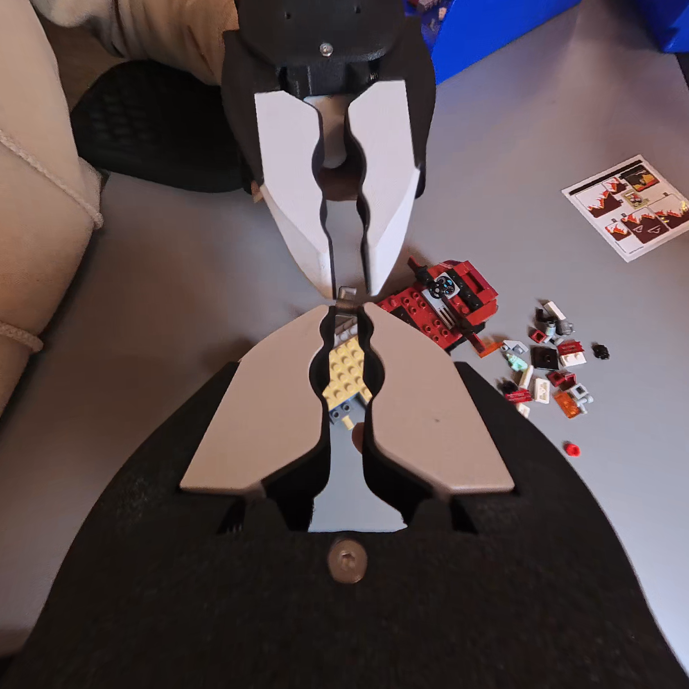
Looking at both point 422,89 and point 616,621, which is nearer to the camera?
point 616,621

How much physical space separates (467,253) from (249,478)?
0.26m

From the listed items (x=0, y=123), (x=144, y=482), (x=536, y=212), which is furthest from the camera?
(x=536, y=212)

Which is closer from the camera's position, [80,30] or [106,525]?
[106,525]

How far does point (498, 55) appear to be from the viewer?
1.135 feet

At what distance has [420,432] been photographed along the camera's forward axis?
0.246ft

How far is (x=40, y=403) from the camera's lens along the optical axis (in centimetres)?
22.6

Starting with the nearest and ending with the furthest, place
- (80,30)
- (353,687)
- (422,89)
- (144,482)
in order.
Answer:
1. (353,687)
2. (144,482)
3. (422,89)
4. (80,30)

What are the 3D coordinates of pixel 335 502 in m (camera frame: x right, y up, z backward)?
(-0.005, -0.098, -0.211)

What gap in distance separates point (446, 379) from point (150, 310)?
23.7cm

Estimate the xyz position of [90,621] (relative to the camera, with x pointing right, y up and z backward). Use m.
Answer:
(-0.036, -0.039, -0.049)

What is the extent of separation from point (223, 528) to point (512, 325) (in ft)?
0.81

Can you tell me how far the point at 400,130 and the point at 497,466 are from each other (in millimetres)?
137

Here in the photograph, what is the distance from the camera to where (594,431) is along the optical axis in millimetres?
226

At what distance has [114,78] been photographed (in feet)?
0.97

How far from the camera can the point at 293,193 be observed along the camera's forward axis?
13.5 centimetres

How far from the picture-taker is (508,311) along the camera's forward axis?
252 millimetres

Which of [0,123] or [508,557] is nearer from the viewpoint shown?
[508,557]

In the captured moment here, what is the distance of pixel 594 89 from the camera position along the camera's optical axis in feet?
1.09

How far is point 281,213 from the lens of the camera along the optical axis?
0.14 metres

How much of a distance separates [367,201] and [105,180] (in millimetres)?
280

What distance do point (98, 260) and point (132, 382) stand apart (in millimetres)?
108

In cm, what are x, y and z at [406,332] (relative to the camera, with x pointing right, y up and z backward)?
(2.1, 0.4, -10.8)
